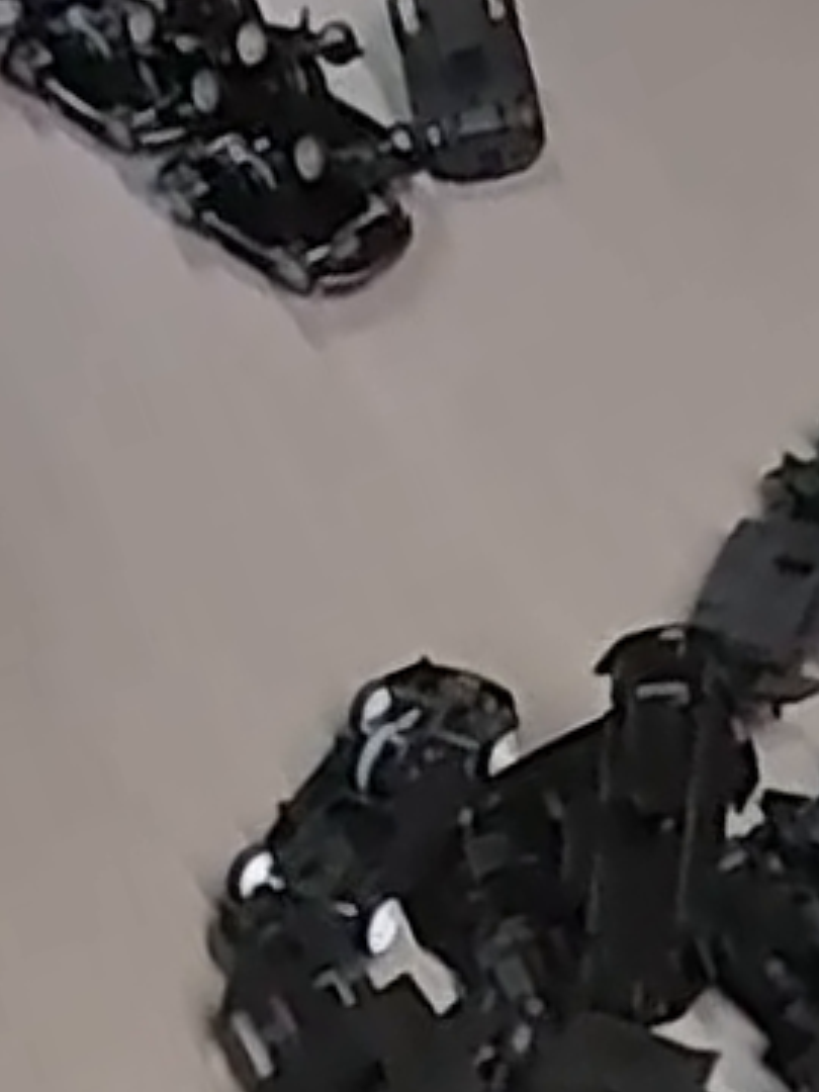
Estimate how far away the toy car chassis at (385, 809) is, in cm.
35.5
